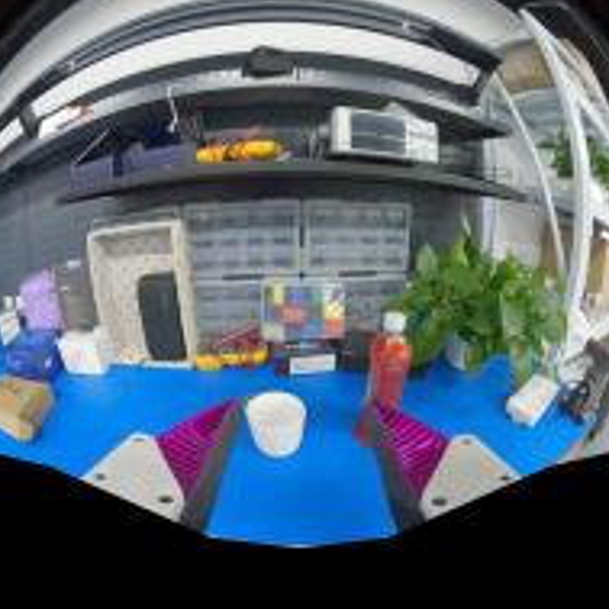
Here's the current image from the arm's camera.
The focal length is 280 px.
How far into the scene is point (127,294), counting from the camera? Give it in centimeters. Around 63.9 cm
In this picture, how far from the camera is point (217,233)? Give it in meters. Around 0.634 m
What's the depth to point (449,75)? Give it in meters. Around 0.587 m
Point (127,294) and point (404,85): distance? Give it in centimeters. Around 100.2 cm
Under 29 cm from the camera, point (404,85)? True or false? False
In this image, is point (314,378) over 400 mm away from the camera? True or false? True
